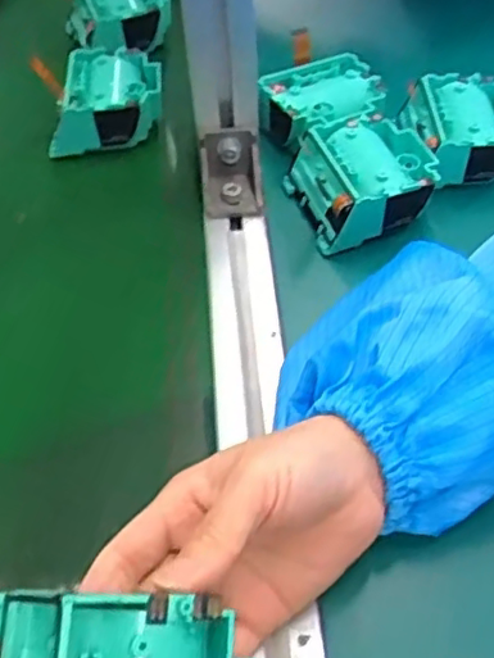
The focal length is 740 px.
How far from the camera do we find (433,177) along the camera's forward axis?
42.2cm

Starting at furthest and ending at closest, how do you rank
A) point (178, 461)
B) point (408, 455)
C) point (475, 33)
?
point (475, 33)
point (178, 461)
point (408, 455)

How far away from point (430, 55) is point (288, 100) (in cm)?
27.3

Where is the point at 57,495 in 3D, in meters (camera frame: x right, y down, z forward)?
(-0.092, 0.081, 0.371)

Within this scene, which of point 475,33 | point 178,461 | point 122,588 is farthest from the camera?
point 475,33

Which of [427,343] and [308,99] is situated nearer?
[427,343]

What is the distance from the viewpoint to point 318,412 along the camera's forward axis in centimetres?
31.6

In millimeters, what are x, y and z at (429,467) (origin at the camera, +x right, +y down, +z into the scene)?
(74, 56, 300)

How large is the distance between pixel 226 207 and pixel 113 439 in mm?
164

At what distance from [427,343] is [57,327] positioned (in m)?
0.230

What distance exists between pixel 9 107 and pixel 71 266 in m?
0.174

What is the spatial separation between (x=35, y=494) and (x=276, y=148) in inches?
10.64

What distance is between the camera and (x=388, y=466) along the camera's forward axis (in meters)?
0.300

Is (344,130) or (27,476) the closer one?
(27,476)

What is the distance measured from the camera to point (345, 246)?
0.436 metres

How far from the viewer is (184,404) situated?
0.390 m

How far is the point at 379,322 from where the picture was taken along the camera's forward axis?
0.327 m

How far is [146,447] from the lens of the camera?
1.245ft

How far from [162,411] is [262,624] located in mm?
131

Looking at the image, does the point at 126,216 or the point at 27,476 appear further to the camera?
the point at 126,216

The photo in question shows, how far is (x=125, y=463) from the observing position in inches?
14.86

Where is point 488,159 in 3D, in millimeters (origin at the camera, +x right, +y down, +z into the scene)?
(151, -106, 448)

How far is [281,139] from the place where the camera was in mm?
493
